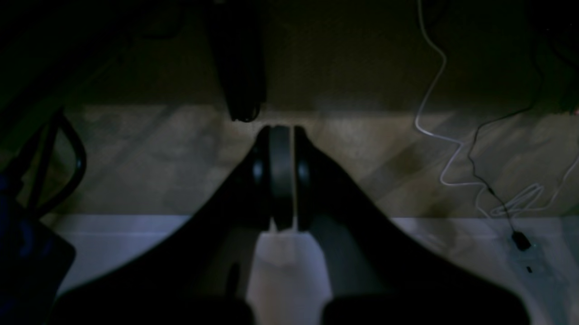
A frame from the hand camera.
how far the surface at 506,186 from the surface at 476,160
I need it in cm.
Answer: 24.1
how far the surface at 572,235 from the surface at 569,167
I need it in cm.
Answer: 42.3
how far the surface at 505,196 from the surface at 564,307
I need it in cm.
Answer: 47.0
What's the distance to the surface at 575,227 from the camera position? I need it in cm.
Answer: 108.1
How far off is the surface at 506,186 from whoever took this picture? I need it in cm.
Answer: 93.8
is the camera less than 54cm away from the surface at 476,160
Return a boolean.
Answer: False
